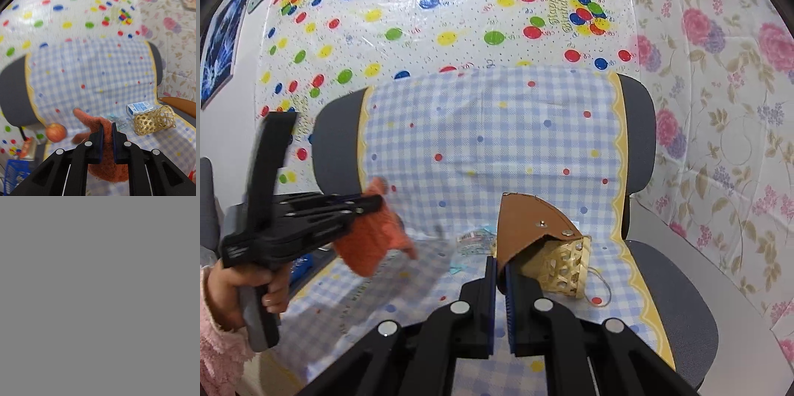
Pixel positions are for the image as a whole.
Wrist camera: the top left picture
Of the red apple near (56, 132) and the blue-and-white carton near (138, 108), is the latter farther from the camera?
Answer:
Yes.
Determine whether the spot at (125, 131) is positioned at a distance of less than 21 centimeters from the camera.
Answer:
No.
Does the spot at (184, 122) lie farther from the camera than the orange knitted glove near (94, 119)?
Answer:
Yes.
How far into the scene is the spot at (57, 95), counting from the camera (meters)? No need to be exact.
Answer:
0.30
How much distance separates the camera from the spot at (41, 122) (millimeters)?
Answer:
322
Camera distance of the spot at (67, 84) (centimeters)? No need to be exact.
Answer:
30
